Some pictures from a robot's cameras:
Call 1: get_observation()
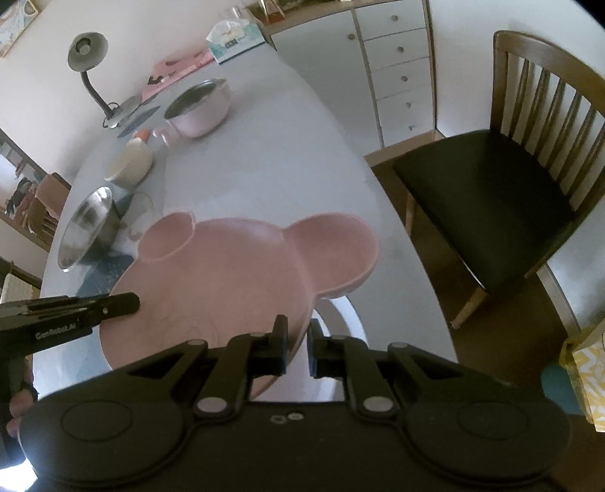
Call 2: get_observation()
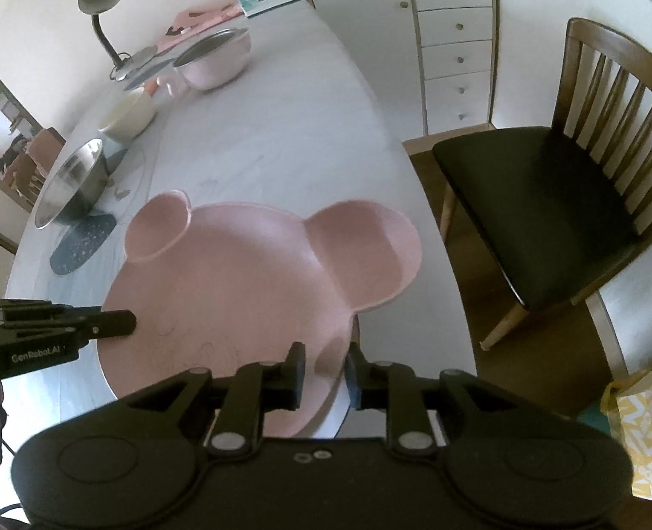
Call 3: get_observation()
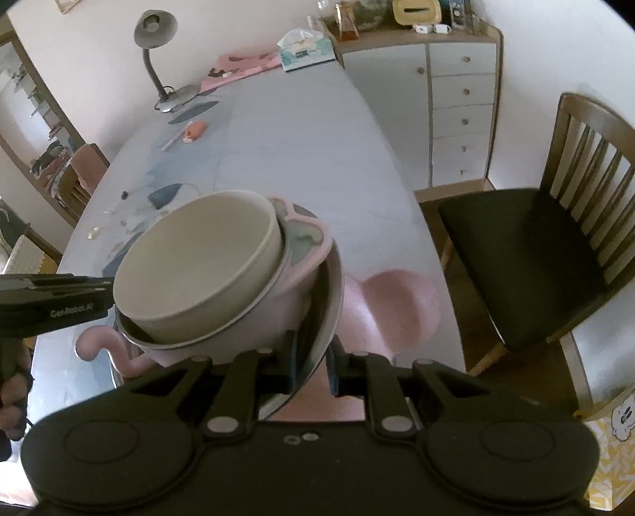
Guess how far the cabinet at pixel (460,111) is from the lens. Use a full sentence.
In camera coordinates, the cabinet at pixel (460,111) has a depth of 91.3 centimetres.
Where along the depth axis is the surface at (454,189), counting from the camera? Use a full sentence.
From the look of it, the surface at (454,189) is 125.9 centimetres from the camera.
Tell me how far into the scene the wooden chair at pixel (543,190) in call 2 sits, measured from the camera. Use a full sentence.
The wooden chair at pixel (543,190) in call 2 lies at roughly 55.5 centimetres from the camera.
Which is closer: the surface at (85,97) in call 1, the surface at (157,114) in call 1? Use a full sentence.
In the depth comparison of the surface at (85,97) in call 1 and the surface at (157,114) in call 1, the closer one is the surface at (157,114) in call 1.
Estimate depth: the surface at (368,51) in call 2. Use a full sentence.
The surface at (368,51) in call 2 appears at a camera distance of 82.8 centimetres.
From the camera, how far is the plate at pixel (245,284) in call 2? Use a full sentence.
The camera is separated from the plate at pixel (245,284) in call 2 by 19.3 centimetres.
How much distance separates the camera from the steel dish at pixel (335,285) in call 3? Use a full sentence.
The distance between the lens and the steel dish at pixel (335,285) in call 3 is 13.8 centimetres.
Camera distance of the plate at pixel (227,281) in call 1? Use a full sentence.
The camera sees the plate at pixel (227,281) in call 1 at a depth of 19.1 centimetres.
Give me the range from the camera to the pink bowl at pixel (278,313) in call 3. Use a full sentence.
Relative to the camera, the pink bowl at pixel (278,313) in call 3 sits at a depth of 12.6 centimetres.
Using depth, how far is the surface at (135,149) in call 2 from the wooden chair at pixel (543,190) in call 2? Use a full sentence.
The surface at (135,149) in call 2 and the wooden chair at pixel (543,190) in call 2 are 79.9 centimetres apart.
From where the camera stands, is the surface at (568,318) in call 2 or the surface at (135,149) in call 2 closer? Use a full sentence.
The nearer to the camera, of the surface at (568,318) in call 2 and the surface at (135,149) in call 2, is the surface at (135,149) in call 2.
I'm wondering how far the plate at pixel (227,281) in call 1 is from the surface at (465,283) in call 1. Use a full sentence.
The vector from the surface at (465,283) in call 1 to the plate at pixel (227,281) in call 1 has a length of 99.1 centimetres.
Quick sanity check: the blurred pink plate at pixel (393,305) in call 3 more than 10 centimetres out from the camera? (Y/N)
Y
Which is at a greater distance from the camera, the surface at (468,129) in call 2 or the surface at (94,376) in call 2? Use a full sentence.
Comparing how far the surface at (468,129) in call 2 and the surface at (94,376) in call 2 are from the camera, the farther is the surface at (468,129) in call 2.
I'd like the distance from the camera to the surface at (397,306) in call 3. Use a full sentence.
The photo places the surface at (397,306) in call 3 at a depth of 23.4 centimetres.
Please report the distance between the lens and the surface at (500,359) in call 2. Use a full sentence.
Along the camera's viewing axis, the surface at (500,359) in call 2 is 82.9 centimetres out.
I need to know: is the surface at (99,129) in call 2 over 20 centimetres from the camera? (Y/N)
Y
